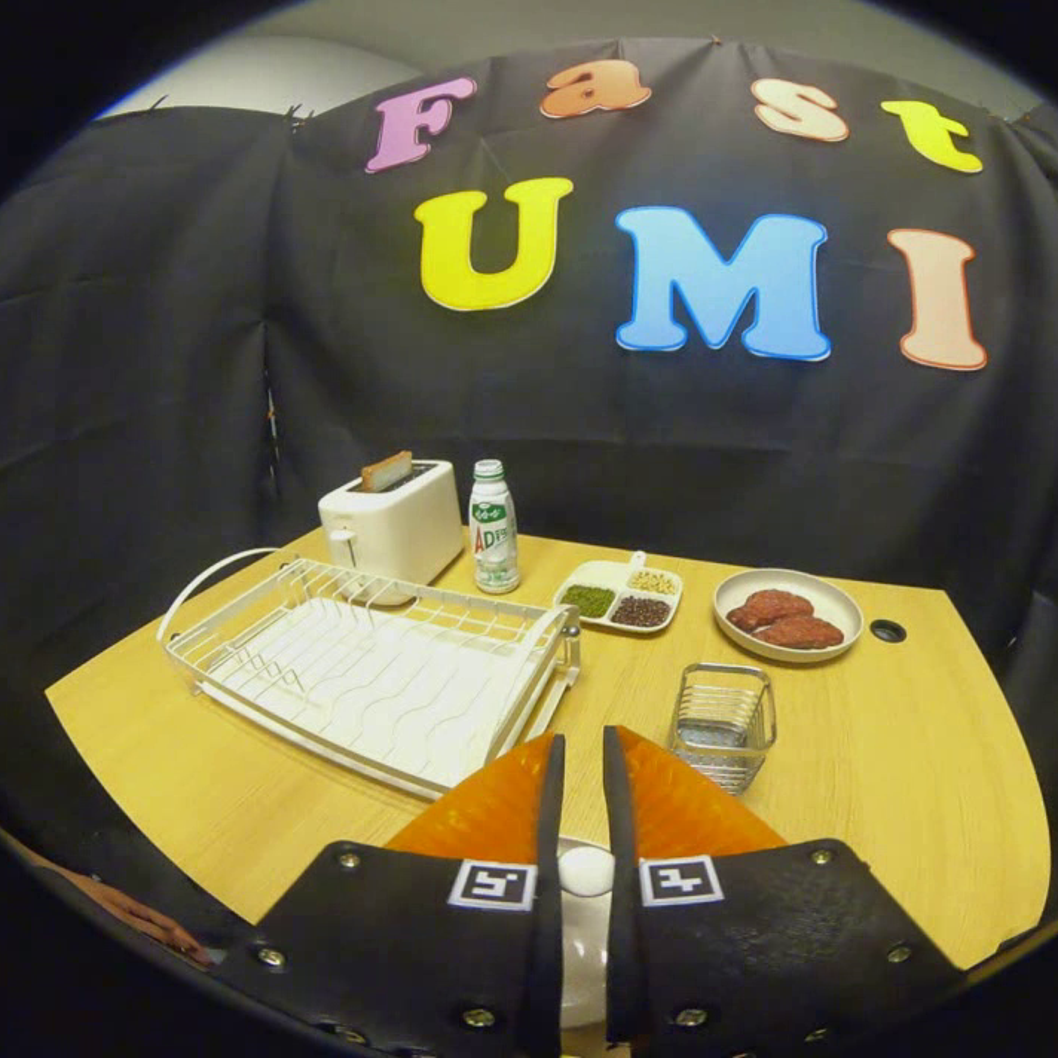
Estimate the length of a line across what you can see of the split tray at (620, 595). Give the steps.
Actual span ≈ 16.0 cm
Edges: (565, 580), (679, 602)
Apparent span = √((679 − 565)² + (602 − 580)²) = 116 px
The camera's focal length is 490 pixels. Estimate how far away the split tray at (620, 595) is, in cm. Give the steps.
Depth = focal length × actual span / apparent span = 490 × 16.0 / 116 = 67.6 cm
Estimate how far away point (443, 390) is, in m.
0.823
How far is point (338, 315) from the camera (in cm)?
79.2
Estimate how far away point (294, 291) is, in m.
0.779
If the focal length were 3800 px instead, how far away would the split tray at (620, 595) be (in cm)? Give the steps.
Depth = focal length × actual span / apparent span = 3800 × 16.0 / 116 = 524.1 cm
